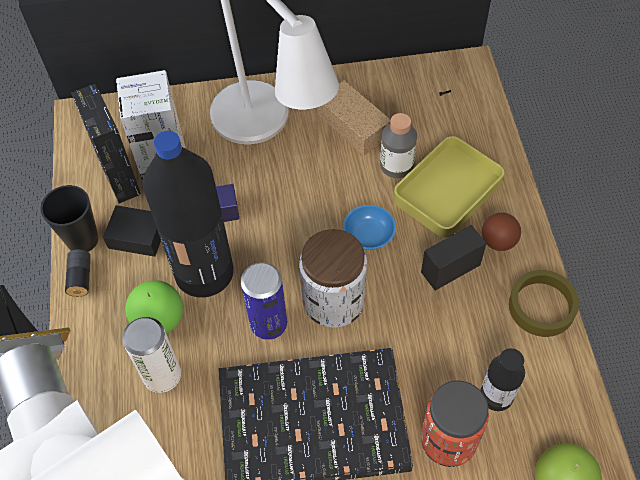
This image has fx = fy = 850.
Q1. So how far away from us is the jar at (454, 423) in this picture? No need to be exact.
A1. 1.0 m

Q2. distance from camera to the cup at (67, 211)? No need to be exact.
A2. 1.3 m

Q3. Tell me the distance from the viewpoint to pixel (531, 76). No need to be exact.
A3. 2.5 m

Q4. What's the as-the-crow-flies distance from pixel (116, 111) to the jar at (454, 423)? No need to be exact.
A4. 0.8 m

